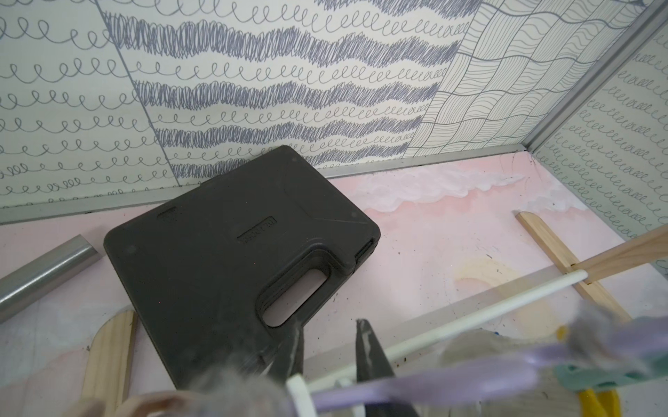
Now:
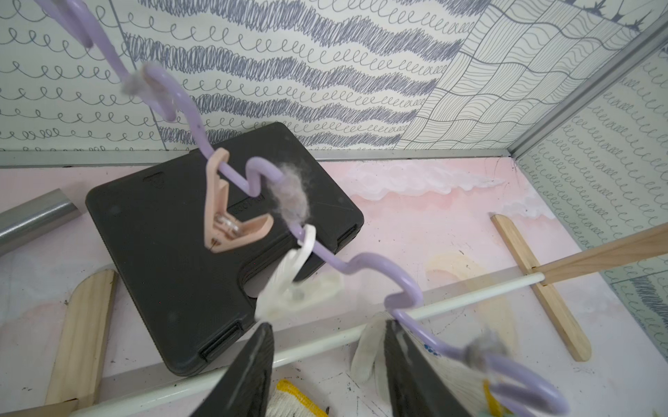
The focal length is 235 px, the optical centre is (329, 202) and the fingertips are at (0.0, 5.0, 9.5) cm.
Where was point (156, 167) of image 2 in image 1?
[169, 203]
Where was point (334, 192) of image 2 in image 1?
[346, 208]
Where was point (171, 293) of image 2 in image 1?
[188, 329]
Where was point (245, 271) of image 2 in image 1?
[262, 299]
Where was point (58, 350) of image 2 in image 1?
[80, 399]
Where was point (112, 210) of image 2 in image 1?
[128, 250]
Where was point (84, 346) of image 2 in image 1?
[105, 393]
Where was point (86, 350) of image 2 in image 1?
[107, 398]
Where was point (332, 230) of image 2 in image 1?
[348, 246]
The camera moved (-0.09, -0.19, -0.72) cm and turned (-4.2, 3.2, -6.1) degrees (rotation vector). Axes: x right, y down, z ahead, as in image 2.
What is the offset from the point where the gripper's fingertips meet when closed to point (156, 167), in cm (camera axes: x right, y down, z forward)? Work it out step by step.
In image 1: (169, 203)
Lens distortion: small
Corrected for the turn = (169, 203) rotated by (4.2, -3.2, 6.1) degrees = (150, 167)
Disparity in x = 150 − 156 = -6 px, too small to triangulate
Estimated depth ≈ 24.9 cm
Right of the camera ≈ -18.4 cm
Down from the camera ≈ -3.5 cm
Offset = (right, down, depth) − fingertips = (-18.4, -3.5, 24.9) − (0.0, 5.0, 9.5) = (-18.4, -8.5, 15.4) cm
Between the fingers? no
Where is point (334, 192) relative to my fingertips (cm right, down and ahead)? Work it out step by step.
In image 1: (346, 208)
Lens distortion: small
Corrected for the turn = (346, 208) rotated by (4.2, -3.2, 6.1) degrees = (333, 192)
Disparity in x = 333 − 334 = -1 px, too small to triangulate
Estimated depth ≈ 29.5 cm
Right of the camera = (x − centre x) × depth ÷ focal length = (334 − 329) × 29.5 ÷ 235 = 0.6 cm
Down from the camera = (y − centre y) × depth ÷ focal length = (192 − 202) × 29.5 ÷ 235 = -1.3 cm
Offset = (right, down, depth) − fingertips = (0.6, -1.3, 29.5) − (0.0, 5.0, 9.5) = (0.6, -6.3, 20.0) cm
Between the fingers? no
